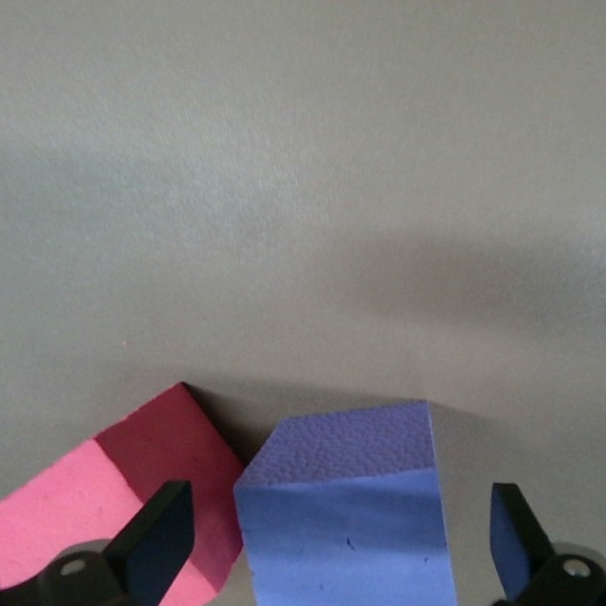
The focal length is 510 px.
Please tell me the depth of the purple block located at column 338, row 498 as seen from the camera. 14.7 centimeters
